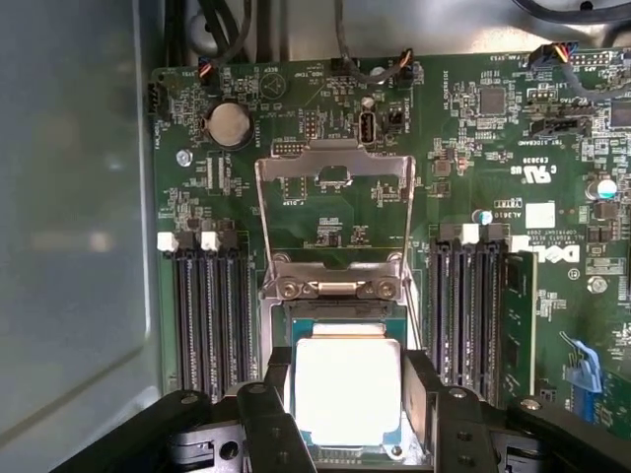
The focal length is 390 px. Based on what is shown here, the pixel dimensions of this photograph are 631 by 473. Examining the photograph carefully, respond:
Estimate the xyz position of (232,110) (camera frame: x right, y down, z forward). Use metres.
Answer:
(-0.039, -0.061, 0.182)

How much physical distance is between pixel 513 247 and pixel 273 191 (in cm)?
11.0

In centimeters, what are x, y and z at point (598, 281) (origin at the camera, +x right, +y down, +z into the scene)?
(13.1, 1.9, 17.9)

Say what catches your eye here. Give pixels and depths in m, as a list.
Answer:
- socket [340, 313]: 0.158 m
- chip [347, 404]: 0.149 m

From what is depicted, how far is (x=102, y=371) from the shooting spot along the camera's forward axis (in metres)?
0.154

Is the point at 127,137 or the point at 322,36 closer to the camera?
the point at 127,137

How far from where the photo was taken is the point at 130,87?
0.177 metres

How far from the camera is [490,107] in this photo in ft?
0.583

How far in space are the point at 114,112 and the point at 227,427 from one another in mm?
137

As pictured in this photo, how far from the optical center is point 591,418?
174 mm

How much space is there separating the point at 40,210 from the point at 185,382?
0.363ft

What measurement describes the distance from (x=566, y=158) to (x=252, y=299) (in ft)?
0.527

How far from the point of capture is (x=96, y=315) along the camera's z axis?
0.151 m

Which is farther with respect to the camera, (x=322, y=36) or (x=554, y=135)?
(x=322, y=36)

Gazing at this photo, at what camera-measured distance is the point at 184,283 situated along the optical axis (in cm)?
19.0

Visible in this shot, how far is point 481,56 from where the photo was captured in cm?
17.7

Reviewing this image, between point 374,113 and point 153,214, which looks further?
point 153,214

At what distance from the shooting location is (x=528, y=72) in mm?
176
